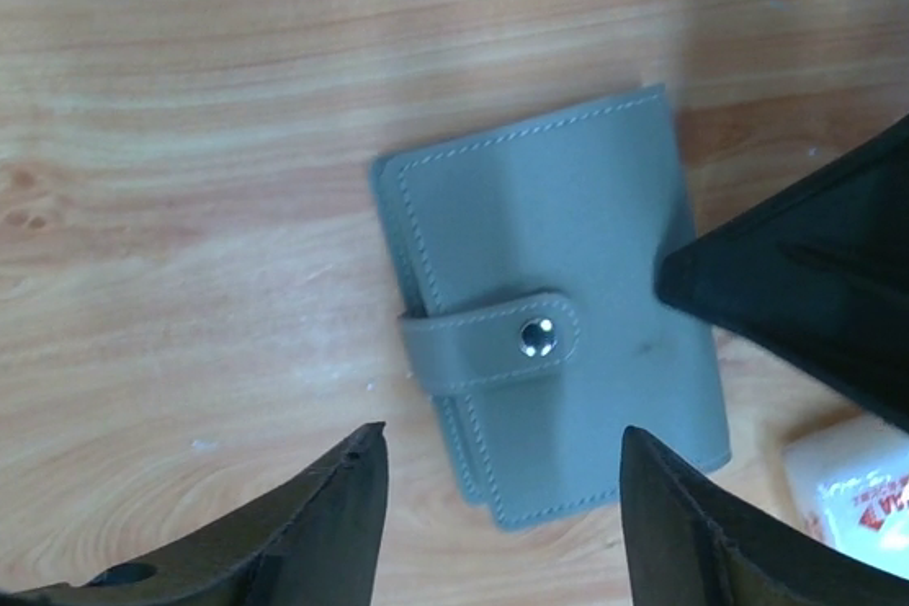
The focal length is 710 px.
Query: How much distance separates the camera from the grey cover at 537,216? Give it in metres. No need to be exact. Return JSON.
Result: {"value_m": 0.18}
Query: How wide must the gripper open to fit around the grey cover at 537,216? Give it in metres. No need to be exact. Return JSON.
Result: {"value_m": 0.07}
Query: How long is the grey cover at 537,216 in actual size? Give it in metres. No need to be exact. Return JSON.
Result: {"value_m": 0.10}
